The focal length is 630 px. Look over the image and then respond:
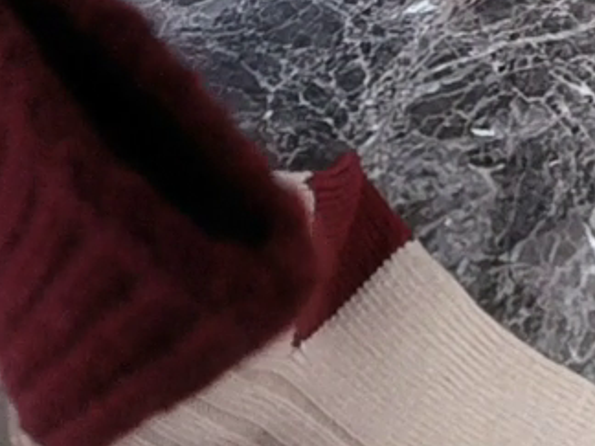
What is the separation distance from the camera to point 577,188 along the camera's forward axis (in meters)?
0.148

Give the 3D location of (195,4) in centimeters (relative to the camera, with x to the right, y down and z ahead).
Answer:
(-3.0, -6.1, 17.0)

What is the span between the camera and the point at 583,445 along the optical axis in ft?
0.420

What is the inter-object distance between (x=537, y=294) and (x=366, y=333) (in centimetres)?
4.2

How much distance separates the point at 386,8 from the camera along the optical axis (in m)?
0.165

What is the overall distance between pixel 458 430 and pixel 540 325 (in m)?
0.032

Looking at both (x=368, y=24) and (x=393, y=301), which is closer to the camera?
(x=393, y=301)

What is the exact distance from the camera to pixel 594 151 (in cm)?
15.0

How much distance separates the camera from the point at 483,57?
15.9cm

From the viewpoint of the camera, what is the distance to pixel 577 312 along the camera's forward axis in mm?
140

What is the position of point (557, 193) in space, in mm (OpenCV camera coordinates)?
(65, -7, 148)

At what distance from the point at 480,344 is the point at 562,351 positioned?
0.021m

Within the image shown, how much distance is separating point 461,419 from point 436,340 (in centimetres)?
1.9

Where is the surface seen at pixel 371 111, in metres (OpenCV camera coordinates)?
(0.019, -0.028, 0.157)

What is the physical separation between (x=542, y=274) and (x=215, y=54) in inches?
4.02

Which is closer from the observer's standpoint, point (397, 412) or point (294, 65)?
point (397, 412)

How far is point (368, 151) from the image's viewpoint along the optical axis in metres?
0.155

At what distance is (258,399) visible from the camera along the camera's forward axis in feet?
0.446

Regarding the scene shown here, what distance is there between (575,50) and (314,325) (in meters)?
0.103

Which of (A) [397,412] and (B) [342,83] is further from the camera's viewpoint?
(B) [342,83]

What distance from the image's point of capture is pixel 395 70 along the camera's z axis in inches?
6.30
